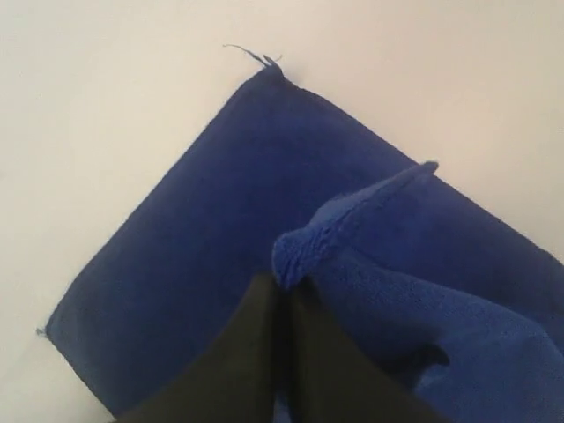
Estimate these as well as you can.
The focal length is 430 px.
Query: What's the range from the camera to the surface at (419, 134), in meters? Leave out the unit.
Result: 0.335
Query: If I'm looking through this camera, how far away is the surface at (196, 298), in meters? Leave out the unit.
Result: 0.330
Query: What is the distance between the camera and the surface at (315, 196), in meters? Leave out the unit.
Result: 0.331
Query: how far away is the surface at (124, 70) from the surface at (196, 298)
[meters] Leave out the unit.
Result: 0.224
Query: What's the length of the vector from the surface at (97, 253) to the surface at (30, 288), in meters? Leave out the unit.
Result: 0.066
